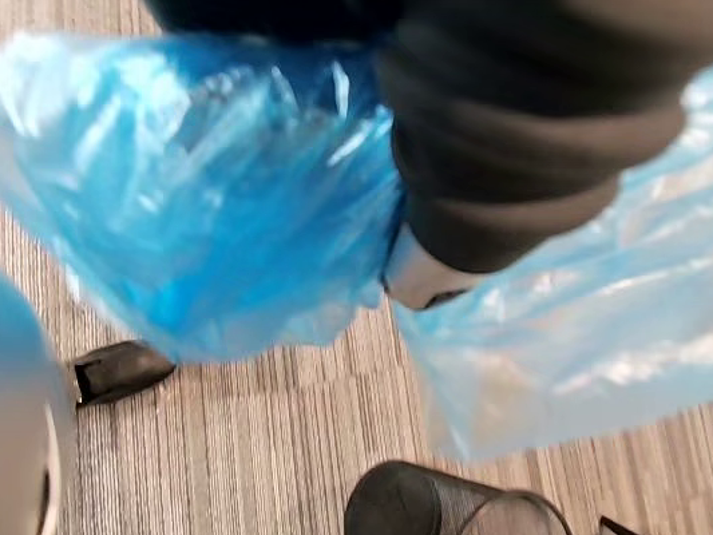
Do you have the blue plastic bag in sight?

yep

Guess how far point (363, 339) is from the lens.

Depth: 74.4 centimeters.

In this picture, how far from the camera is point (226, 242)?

Its depth is about 9.6 centimeters.

